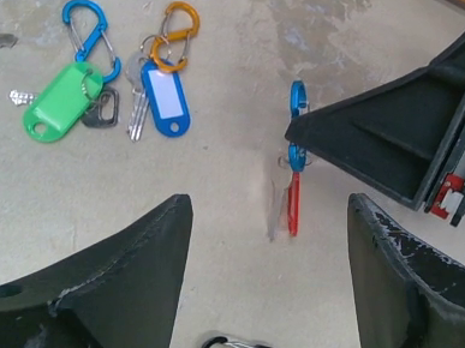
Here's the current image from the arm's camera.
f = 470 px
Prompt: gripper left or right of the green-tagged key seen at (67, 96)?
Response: right

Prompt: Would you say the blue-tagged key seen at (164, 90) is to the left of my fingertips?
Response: Yes.

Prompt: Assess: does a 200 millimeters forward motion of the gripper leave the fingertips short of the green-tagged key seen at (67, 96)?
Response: No.

